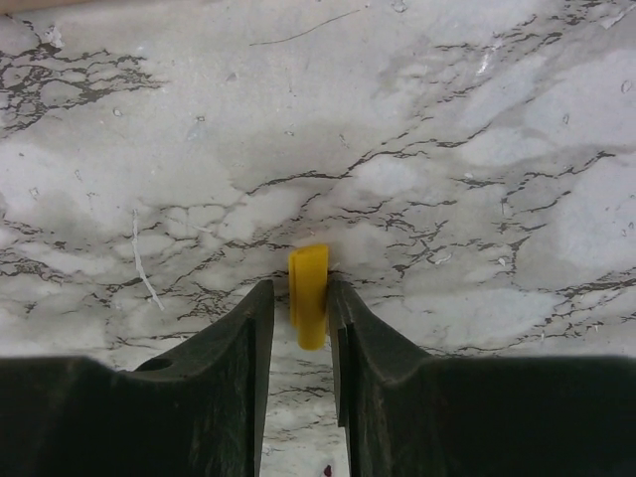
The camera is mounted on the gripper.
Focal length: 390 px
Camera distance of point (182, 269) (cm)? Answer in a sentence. The distance between the lens and point (182, 269) is 15.4cm.
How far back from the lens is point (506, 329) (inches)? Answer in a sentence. Point (506, 329) lies at roughly 6.0in from the camera.
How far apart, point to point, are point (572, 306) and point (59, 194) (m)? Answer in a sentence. The vector from point (572, 306) to point (59, 194) has a length of 0.199m.
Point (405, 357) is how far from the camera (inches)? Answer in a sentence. The camera sees point (405, 357) at a depth of 3.0in.
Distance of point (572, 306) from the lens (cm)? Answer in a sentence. In camera coordinates, point (572, 306) has a depth of 14.6cm.
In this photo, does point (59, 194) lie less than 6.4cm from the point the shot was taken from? no
